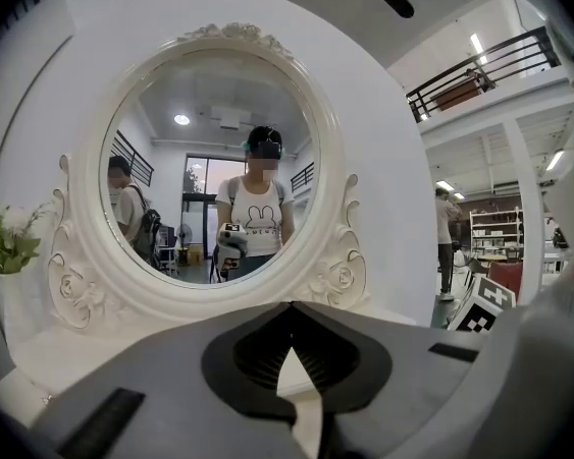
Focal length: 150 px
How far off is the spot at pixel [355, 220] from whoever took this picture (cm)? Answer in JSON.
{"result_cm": 33.4}
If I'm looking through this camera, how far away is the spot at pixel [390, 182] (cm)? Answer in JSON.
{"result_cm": 45.3}
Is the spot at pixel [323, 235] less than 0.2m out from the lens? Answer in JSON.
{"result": false}
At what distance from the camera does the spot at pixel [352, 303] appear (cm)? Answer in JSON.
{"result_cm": 31.7}
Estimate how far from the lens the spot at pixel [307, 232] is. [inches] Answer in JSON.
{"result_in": 11.0}
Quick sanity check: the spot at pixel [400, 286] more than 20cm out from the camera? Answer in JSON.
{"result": true}
